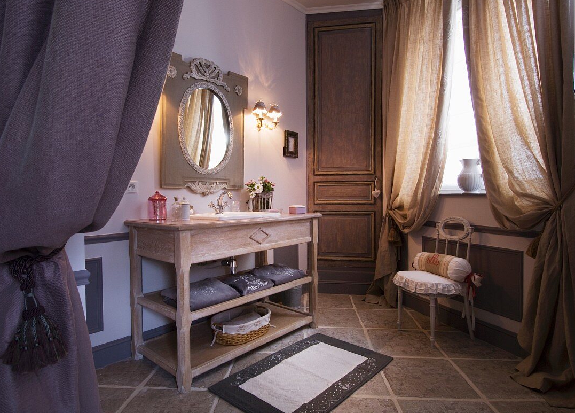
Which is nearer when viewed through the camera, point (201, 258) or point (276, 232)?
point (201, 258)

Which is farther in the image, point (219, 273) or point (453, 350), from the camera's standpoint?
point (219, 273)

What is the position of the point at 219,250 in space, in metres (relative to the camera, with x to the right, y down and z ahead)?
(-0.41, 0.27, 2.01)

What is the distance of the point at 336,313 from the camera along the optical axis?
310 cm

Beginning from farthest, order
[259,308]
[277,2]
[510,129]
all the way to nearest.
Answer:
[277,2] → [259,308] → [510,129]

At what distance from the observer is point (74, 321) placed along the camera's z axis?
76cm

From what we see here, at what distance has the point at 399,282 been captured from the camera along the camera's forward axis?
8.24 feet

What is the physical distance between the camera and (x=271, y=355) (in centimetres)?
229

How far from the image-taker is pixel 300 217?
257 cm

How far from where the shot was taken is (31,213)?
1.95 feet

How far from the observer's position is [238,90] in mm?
2892

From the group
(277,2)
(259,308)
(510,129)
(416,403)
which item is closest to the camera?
(416,403)

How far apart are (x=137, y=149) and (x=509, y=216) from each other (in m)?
2.35

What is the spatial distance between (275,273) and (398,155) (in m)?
1.67

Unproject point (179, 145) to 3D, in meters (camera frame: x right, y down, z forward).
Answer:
(-0.81, -0.46, 2.49)

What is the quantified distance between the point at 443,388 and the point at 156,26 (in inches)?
86.5

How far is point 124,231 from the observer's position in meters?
2.27

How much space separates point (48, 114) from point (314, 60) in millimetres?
3519

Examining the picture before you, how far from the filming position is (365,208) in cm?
362

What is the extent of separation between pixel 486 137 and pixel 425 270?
1084 mm

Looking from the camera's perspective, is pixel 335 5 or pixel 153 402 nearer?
pixel 153 402

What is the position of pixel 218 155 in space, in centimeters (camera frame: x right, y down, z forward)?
(-58, -43, 277)

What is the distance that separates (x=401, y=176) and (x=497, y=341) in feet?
5.06
